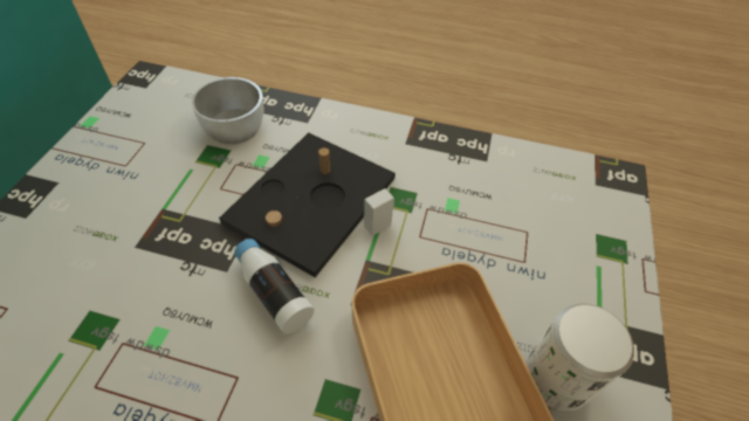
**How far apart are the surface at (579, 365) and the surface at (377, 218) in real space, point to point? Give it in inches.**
About 11.5 inches.

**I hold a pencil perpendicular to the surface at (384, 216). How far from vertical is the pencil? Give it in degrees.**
About 90 deg.

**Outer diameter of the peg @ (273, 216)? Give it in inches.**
About 0.8 inches.

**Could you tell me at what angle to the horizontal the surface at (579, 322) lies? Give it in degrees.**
About 0 deg.

